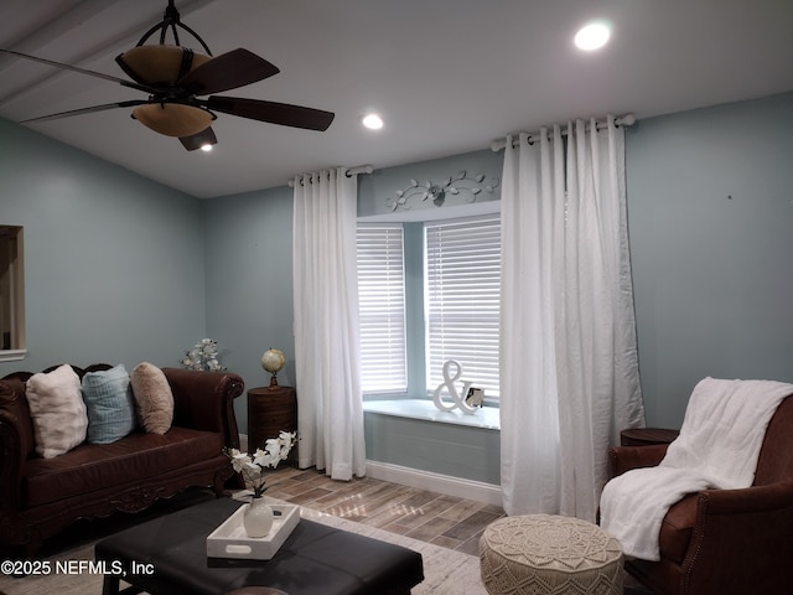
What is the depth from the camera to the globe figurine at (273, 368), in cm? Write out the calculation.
Opposite edges: (272, 348), (272, 386)
Actual span across the line of sight ≈ 33.0 cm
Span in pixels = 386 − 348 = 38 px
Focal length ≈ 560 px
Depth = focal length × actual span ÷ span in pixels = 560 × 33.0 ÷ 38 = 486.3 cm
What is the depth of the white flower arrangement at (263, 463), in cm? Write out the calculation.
Opposite edges: (224, 454), (296, 431)
Actual span across the line of sight ≈ 31.1 cm
Span in pixels = √((296 − 224)² + (454 − 431)²) = 76 px
Depth = focal length × actual span ÷ span in pixels = 560 × 31.1 ÷ 76 = 229.2 cm
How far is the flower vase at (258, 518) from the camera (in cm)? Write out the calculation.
Opposite edges: (259, 497), (259, 538)
Actual span across the line of sight ≈ 16.0 cm
Span in pixels = 538 − 497 = 41 px
Depth = focal length × actual span ÷ span in pixels = 560 × 16.0 ÷ 41 = 218.5 cm
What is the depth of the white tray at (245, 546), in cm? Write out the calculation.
Opposite edges: (210, 533), (291, 533)
Actual span across the line of sight ≈ 31.4 cm
Span in pixels = 291 − 210 = 81 px
Depth = focal length × actual span ÷ span in pixels = 560 × 31.4 ÷ 81 = 217.1 cm
